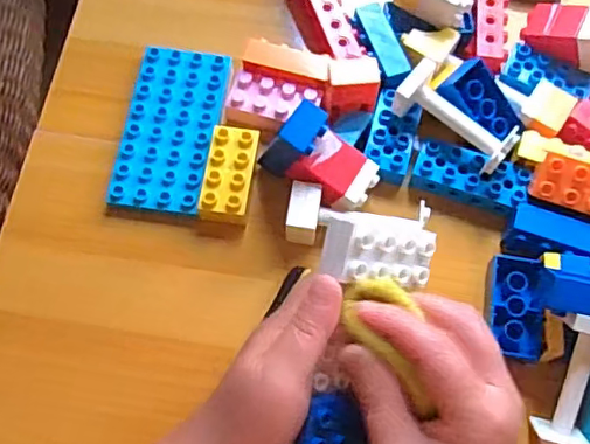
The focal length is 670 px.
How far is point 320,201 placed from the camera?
43.8 centimetres

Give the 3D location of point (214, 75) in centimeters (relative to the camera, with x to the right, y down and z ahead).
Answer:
(-5.9, -10.8, 49.3)

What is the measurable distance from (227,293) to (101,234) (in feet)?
0.31

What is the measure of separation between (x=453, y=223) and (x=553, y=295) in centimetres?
8.4

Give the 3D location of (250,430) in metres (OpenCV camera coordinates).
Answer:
(-0.022, 0.103, 0.330)

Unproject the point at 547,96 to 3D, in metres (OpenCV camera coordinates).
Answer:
(0.177, -0.088, 0.463)

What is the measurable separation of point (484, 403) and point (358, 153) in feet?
0.62

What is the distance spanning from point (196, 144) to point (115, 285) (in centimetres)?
11.2

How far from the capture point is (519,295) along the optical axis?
0.42 metres

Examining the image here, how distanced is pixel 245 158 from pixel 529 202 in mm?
192

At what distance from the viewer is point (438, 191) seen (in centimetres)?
46.1

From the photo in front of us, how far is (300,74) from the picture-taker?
0.48 meters

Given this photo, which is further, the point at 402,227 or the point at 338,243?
the point at 402,227

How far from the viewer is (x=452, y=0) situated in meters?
0.47

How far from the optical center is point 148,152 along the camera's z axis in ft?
1.54

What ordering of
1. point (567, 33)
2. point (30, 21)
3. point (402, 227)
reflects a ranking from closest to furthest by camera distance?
point (402, 227) < point (567, 33) < point (30, 21)

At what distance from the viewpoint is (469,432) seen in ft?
1.02

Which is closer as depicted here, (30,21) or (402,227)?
(402,227)

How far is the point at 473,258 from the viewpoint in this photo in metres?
0.46

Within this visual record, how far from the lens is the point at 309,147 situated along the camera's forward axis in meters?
0.42

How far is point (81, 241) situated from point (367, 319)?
0.22m

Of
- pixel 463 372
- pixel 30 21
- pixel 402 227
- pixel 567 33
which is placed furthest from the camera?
pixel 30 21

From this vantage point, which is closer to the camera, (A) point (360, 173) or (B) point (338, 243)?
(B) point (338, 243)
